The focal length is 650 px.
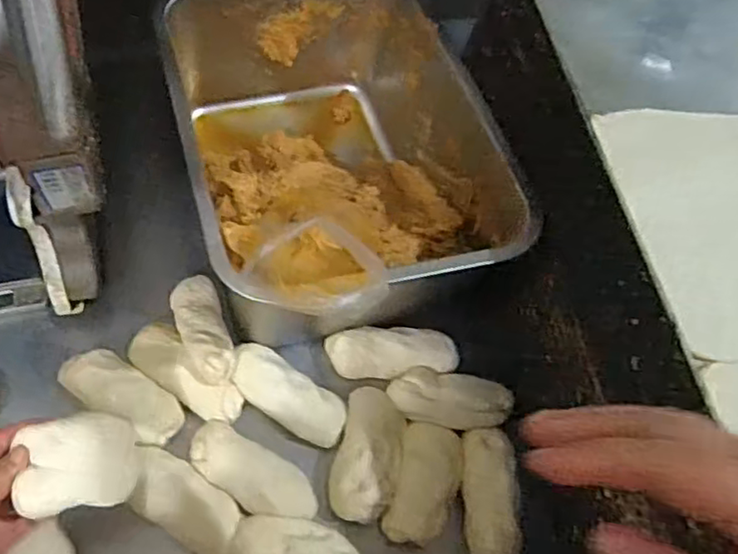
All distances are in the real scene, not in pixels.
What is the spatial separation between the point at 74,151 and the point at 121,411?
0.236 meters

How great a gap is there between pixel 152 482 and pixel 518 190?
37.1 cm

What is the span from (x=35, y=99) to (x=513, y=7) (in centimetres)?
40.7

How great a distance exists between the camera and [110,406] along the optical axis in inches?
20.01

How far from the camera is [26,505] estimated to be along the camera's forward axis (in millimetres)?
369

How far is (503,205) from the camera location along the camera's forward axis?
563mm

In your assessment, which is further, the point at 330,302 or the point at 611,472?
the point at 330,302

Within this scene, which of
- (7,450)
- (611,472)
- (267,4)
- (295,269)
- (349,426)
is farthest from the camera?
(267,4)

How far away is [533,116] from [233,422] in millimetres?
351

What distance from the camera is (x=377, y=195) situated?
0.599m

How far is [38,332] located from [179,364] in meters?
0.152

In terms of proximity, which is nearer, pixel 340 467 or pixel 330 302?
pixel 330 302

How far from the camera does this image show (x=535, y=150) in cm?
54.9

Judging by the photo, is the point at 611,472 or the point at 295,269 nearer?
the point at 611,472

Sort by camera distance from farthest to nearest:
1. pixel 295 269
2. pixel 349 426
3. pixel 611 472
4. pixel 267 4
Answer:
pixel 267 4
pixel 349 426
pixel 295 269
pixel 611 472

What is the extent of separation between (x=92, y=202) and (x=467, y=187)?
33.4 cm

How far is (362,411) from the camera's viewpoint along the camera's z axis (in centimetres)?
56.6

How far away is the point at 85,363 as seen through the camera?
52.6cm

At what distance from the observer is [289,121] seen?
2.467ft

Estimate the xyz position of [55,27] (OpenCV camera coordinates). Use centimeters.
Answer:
(-17.8, -14.2, 34.0)

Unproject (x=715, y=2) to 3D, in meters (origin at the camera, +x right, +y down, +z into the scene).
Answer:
(0.290, -0.238, 0.628)

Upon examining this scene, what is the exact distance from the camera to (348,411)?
1.863 feet

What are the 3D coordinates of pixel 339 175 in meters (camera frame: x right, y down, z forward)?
(-0.030, -0.094, 0.601)
